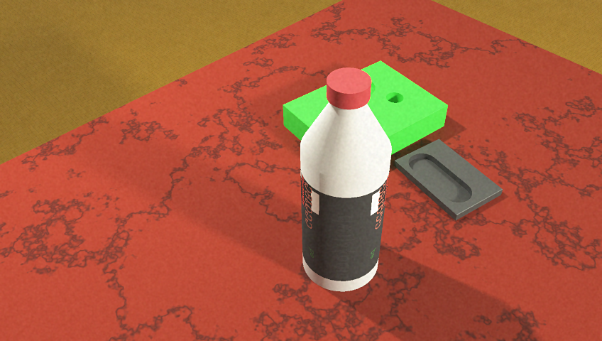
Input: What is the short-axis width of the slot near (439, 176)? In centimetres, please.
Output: 3.0
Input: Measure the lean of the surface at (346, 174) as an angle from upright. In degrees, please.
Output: 28
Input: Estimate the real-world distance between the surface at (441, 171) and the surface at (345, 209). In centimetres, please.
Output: 20.9
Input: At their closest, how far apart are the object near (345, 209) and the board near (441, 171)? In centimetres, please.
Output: 8.4
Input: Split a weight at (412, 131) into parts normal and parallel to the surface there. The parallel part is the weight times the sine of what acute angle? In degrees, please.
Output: 90
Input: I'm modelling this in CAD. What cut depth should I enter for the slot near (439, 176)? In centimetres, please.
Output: 0.7
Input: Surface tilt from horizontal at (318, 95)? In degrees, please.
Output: 0
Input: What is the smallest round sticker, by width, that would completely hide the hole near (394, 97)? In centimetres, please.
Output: 1.9
